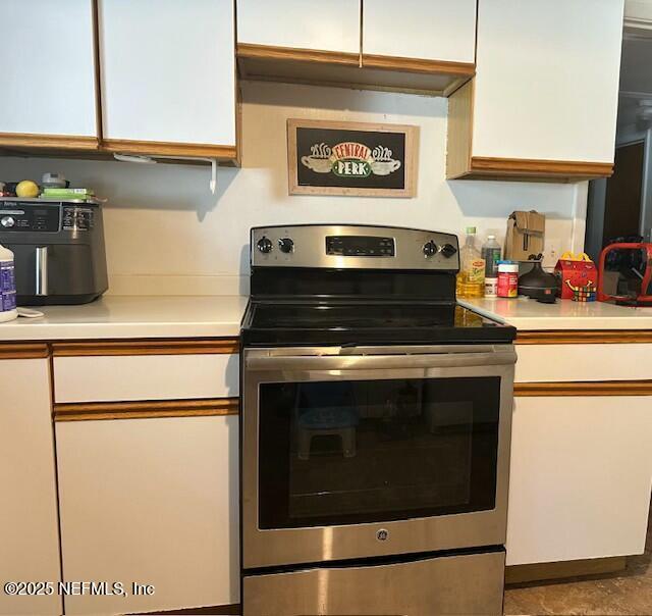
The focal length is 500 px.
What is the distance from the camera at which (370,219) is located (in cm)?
194

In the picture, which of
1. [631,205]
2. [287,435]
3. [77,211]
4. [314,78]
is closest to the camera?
[287,435]

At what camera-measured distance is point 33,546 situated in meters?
1.30

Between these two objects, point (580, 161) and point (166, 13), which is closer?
point (166, 13)

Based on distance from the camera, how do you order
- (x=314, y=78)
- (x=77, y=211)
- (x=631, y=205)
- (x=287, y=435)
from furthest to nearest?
(x=631, y=205) > (x=314, y=78) > (x=77, y=211) > (x=287, y=435)

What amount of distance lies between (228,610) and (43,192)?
136 cm

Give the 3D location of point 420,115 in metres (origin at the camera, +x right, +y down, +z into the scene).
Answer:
(0.36, -0.74, 1.93)

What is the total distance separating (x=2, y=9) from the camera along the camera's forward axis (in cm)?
139

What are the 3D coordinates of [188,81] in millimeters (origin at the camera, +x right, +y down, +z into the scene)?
(-409, -676, 1504)

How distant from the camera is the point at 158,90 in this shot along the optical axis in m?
1.50

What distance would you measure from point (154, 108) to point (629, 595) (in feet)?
6.91

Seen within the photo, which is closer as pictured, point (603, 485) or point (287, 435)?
point (287, 435)

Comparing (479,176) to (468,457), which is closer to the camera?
(468,457)

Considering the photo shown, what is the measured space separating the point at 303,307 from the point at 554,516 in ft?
3.29

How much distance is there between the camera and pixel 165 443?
132cm

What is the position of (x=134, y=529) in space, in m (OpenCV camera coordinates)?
(-0.50, 0.59, 1.33)

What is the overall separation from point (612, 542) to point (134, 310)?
5.34ft

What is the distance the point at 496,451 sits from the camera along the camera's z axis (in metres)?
1.38

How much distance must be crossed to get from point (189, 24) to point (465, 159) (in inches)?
38.6

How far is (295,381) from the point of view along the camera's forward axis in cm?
124

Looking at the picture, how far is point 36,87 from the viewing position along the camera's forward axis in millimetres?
1429

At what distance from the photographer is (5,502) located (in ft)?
4.17

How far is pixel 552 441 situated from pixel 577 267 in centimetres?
67
